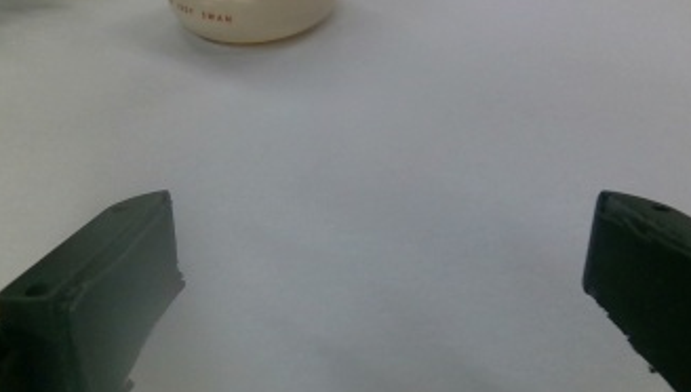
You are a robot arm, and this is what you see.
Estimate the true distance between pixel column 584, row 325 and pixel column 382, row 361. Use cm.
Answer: 6.1 cm
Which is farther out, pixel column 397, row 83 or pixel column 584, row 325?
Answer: pixel column 397, row 83
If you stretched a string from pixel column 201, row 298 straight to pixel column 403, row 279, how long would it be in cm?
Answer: 6.5 cm
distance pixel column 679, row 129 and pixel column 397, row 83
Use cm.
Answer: 12.5 cm
